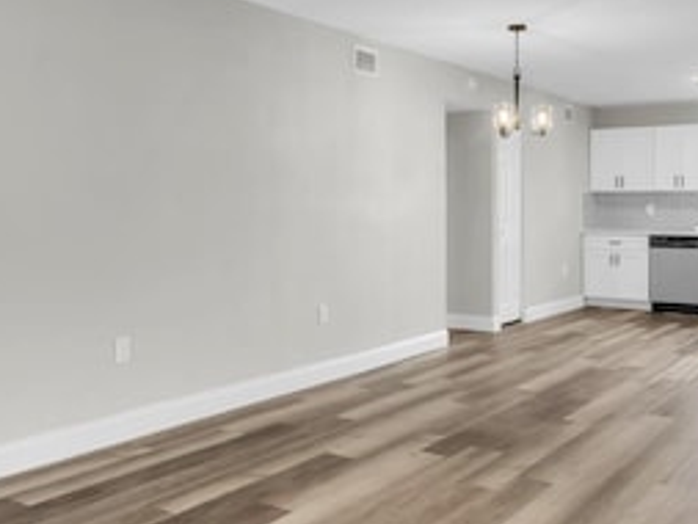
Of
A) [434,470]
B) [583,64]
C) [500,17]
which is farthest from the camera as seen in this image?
[583,64]

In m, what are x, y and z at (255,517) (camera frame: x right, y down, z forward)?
(-0.35, 0.98, 3.17)

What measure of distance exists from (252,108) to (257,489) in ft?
7.65

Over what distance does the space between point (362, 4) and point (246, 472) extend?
2.81m

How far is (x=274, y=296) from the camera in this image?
5.04 m

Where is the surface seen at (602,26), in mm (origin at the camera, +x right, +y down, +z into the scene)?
(1729, -1607, 5210)

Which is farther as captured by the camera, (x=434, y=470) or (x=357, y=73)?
(x=357, y=73)

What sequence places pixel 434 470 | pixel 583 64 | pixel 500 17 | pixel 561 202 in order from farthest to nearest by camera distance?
pixel 561 202
pixel 583 64
pixel 500 17
pixel 434 470

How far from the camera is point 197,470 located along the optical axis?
12.2 feet

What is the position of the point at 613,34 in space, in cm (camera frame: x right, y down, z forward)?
(189, -162, 546)

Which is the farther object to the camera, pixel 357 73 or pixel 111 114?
pixel 357 73

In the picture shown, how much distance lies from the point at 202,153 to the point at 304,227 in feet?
3.25

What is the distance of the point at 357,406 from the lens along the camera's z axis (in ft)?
15.8

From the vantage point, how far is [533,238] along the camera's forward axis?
818cm

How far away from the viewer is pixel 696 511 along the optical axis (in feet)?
10.3

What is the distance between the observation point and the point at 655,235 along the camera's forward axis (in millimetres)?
8783

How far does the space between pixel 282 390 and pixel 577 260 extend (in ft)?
17.2

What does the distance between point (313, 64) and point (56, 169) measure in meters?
2.04

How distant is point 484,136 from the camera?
7.45 metres

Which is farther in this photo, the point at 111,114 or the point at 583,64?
the point at 583,64

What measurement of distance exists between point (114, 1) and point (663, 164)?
692 cm

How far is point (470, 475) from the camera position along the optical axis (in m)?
3.59

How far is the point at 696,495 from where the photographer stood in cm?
330
